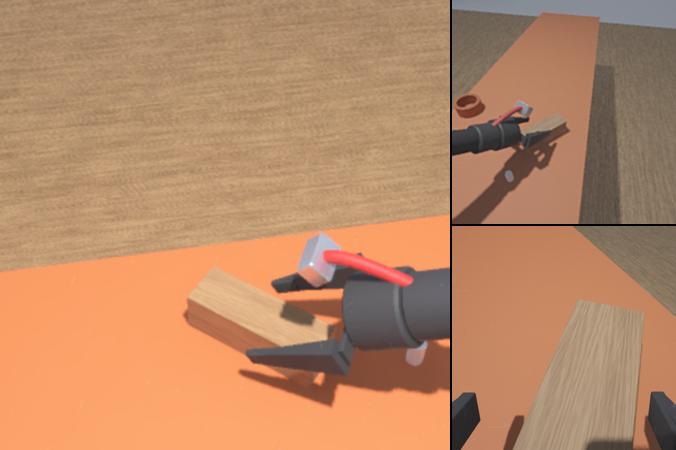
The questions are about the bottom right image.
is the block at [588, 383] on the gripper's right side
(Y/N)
Y.
